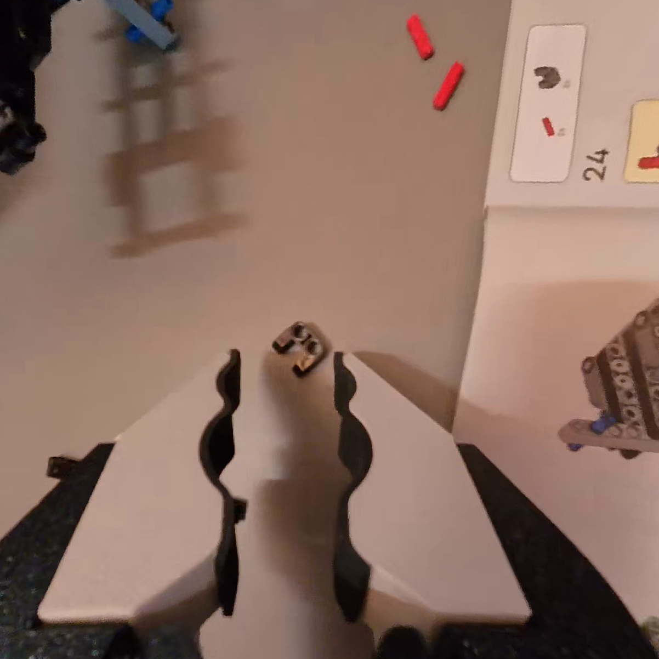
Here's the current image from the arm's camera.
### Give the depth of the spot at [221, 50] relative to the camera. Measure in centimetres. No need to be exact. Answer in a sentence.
In this image, the depth of the spot at [221, 50] is roughly 20 cm.

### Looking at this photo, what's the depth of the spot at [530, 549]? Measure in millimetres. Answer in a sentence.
The spot at [530, 549] appears at a camera distance of 71 mm.

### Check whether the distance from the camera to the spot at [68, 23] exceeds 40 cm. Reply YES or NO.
NO

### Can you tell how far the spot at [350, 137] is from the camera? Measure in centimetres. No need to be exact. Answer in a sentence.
From the viewpoint of this photo, the spot at [350, 137] is 18 cm away.

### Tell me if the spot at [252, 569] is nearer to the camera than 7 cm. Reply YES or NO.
NO

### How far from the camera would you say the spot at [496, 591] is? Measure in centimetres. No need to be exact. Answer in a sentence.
From where the picture was taken, the spot at [496, 591] is about 6 cm away.

